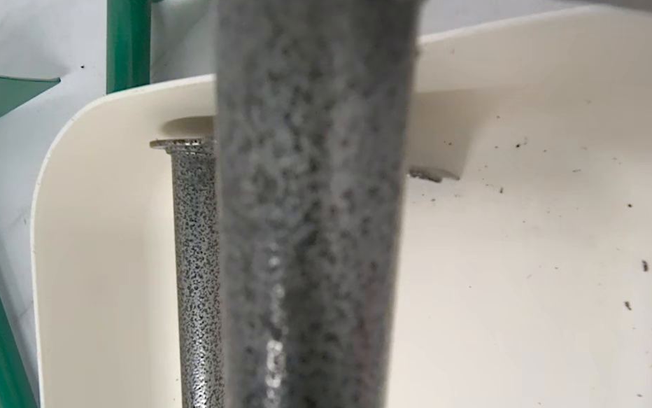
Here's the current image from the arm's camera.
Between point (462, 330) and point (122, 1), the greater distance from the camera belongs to point (122, 1).
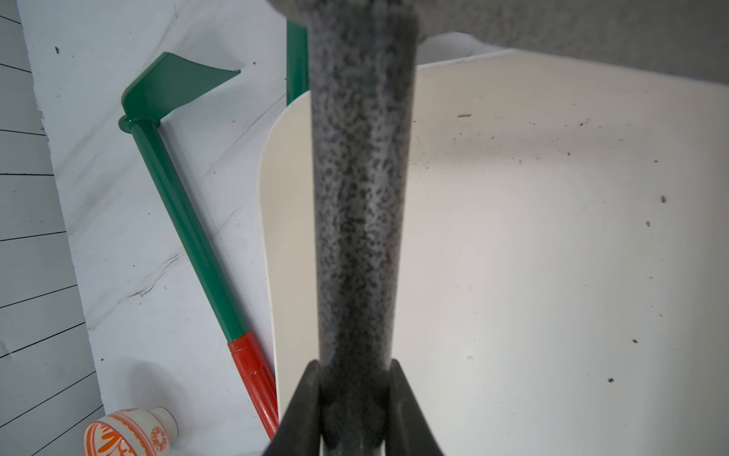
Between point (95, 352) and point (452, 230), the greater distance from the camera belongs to point (95, 352).
